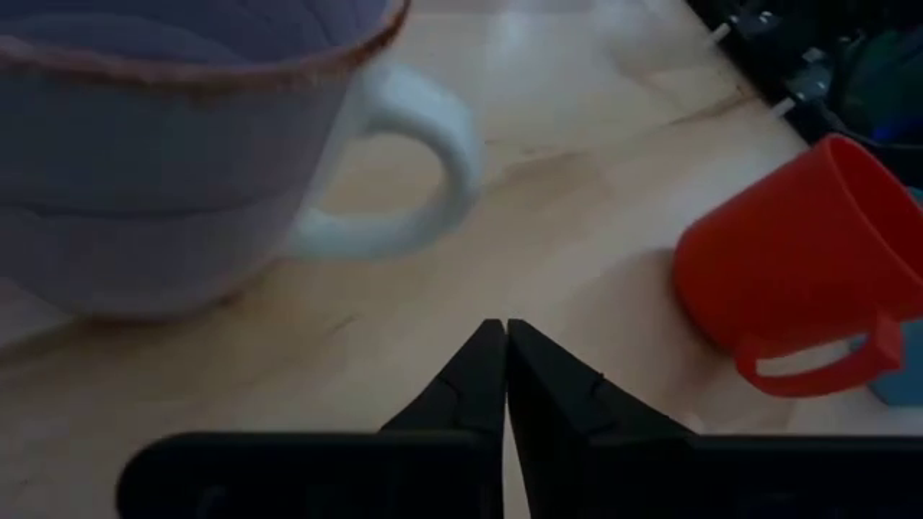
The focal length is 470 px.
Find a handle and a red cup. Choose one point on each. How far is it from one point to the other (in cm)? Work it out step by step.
Handle: at (876, 358), depth ≈ 16.4 cm
Red cup: at (799, 264), depth ≈ 19.4 cm
Difference across the image ≈ 3.4 cm
Depth difference = 19.4 - 16.4 = 3.0 cm
Straight-line distance = √(difference across the image² + depth difference²) = √(3.4² + 3.0²) = 4.5 cm
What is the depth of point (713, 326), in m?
0.232
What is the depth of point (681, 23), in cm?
48.4
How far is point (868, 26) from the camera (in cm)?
45.3
